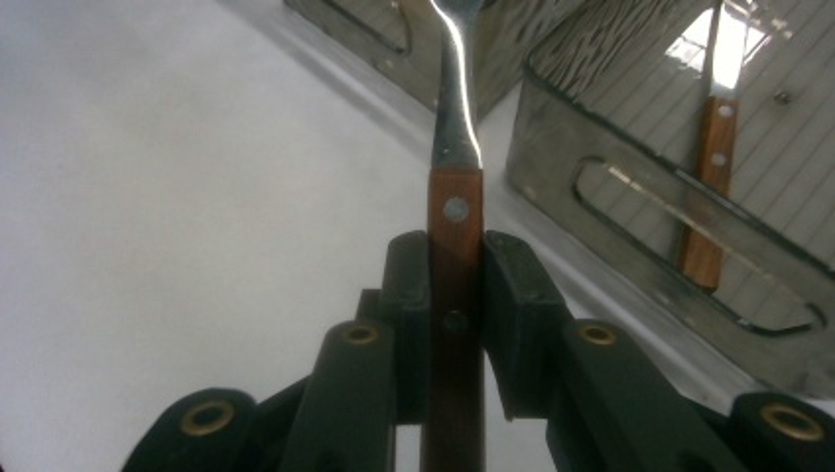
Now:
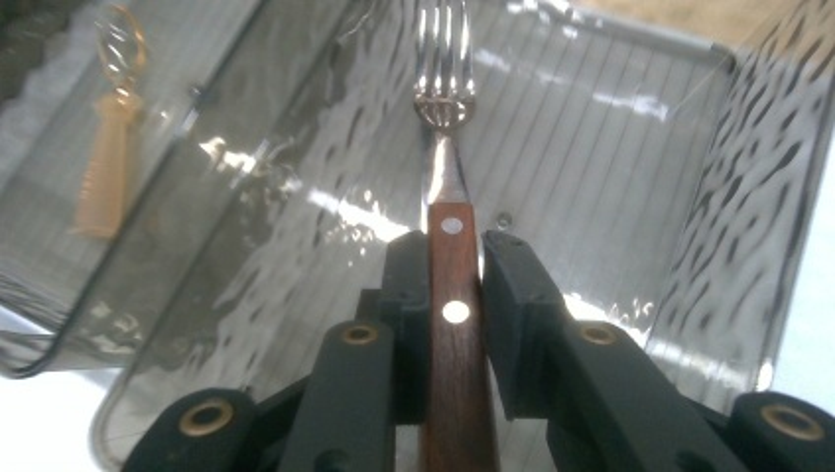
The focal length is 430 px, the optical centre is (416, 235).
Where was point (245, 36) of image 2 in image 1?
out of view
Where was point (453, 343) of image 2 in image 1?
moved
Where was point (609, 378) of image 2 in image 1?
on the gripper
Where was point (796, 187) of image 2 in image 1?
out of view
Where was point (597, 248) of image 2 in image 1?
out of view
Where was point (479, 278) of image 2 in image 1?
on the gripper
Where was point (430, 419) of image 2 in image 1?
on the gripper
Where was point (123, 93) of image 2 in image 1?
out of view
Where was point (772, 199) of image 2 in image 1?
out of view
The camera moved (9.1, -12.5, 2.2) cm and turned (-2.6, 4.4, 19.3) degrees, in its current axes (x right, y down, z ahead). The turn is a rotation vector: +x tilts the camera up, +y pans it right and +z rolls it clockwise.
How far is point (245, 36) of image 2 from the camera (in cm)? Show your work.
Match in image 1: out of view, so can't triangulate
Depth ≈ 14.9 cm
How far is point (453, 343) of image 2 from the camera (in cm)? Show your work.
Match in image 1: it moved, so can't triangulate
Depth ≈ 8.4 cm
